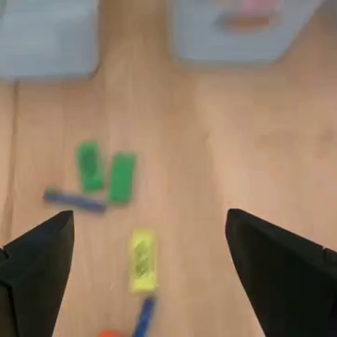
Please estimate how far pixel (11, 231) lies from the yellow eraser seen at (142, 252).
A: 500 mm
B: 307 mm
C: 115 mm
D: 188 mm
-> C
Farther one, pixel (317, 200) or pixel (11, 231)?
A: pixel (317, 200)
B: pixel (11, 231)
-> A
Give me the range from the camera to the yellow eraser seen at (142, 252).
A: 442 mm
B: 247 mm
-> B
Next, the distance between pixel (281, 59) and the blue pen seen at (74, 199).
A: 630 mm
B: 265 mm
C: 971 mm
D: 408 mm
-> B
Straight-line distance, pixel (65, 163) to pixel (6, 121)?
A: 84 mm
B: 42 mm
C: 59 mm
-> A
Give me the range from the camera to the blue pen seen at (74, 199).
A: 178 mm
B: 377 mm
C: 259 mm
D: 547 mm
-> C
